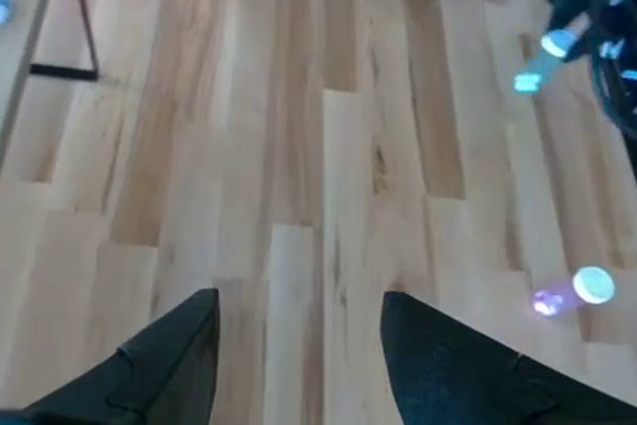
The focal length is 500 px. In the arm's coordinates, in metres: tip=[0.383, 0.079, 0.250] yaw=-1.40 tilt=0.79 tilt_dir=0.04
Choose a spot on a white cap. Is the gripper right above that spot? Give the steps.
White cap: at (594, 288)
Spot straight below the gripper: (232, 414)
Error right in the image ≈ 0.258 m
Error up in the image ≈ 0.082 m
Image right, in the arm's axes = (cos(yaw), sin(yaw)) = (cos(-1.40), sin(-1.40)) = (0.170, -0.985)
Image up, in the arm's axes = (-sin(yaw), cos(yaw)) = (0.985, 0.170)
Move = error right · image right + error up · image up = 0.258 · (0.170, -0.985) + 0.082 · (0.985, 0.170) = (0.125, -0.240) m
Goal = tip + move = (0.383, 0.079) + (0.125, -0.240) = (0.508, -0.161) m
Length of the move = √(0.125² + (-0.240)²) = 0.271 m
Lined up (within 0.02 m)? 0.271 ≥ 0.02, so no
